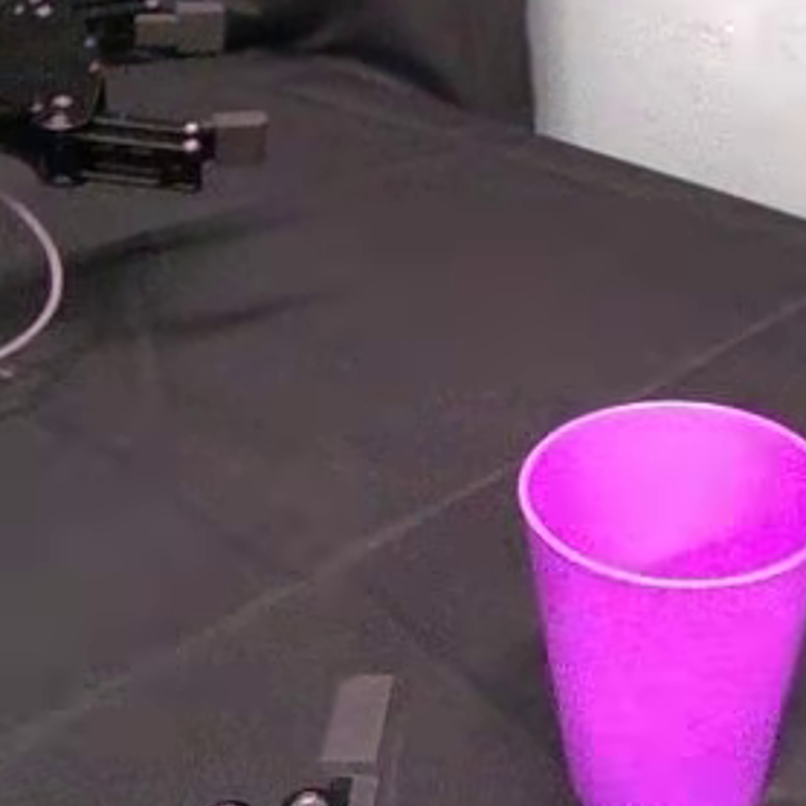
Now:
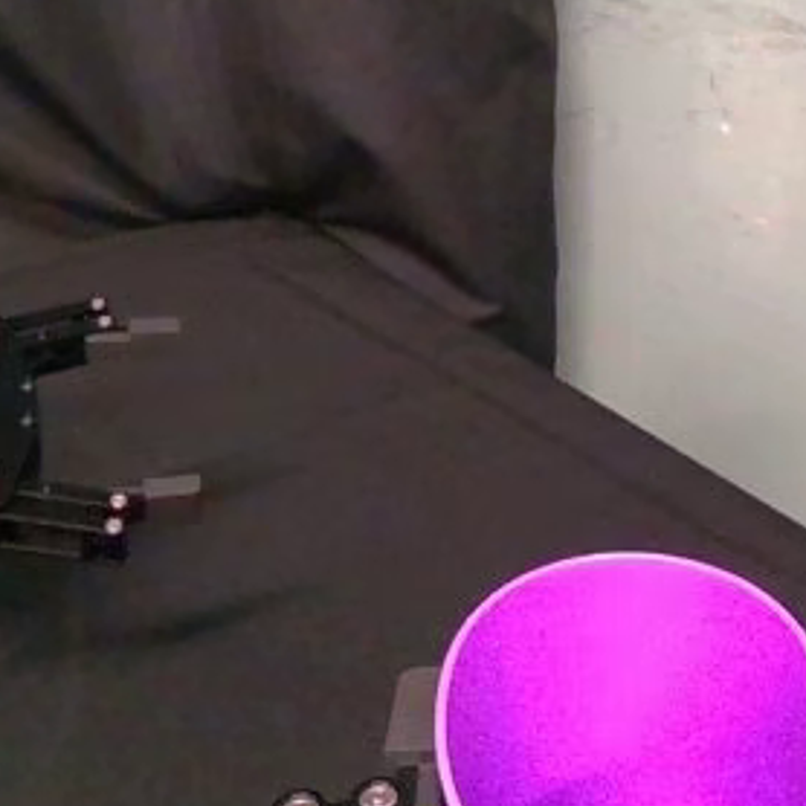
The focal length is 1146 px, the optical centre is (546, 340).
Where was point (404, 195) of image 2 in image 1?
[388, 16]
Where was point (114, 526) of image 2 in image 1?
[191, 145]
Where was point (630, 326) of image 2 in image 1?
hidden
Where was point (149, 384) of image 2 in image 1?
hidden
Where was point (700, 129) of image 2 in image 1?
out of view
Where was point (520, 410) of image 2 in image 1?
[530, 162]
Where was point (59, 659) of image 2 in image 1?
[126, 341]
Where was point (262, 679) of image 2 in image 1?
[325, 342]
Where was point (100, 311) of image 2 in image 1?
out of view
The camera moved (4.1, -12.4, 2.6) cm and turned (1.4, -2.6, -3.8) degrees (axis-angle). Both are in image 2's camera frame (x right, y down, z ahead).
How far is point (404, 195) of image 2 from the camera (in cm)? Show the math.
Same point in image 1: (388, 16)
Lens distortion: small
Without the rotation = (388, 16) rotated by (-1.4, 2.6, 3.8) degrees = (462, 40)
Parallax in y = 40 − 195 = -155 px
Pixels from centre = 40 − 340 = -300 px
Depth = (focal length × move down − pixels from centre × move ahead) / parallax = (1146 × (-12.4) − (-300) × 2.6) / (-155) = (-14210.4 − (-780)) / (-155) = -13430.4 / (-155) = 86.6 cm
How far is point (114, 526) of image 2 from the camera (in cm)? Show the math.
Same point in image 1: (191, 145)
Lens distortion: small
Without the rotation = (191, 145) rotated by (-1.4, 2.6, 3.8) degrees = (261, 155)
Parallax in y = 155 − 526 = -371 px
Pixels from centre = 155 − 340 = -185 px
Depth = (focal length × move down − pixels from centre × move ahead) / parallax = (1146 × (-12.4) − (-185) × 2.6) / (-371) = (-14210.4 − (-481)) / (-371) = -13729.4 / (-371) = 37.0 cm
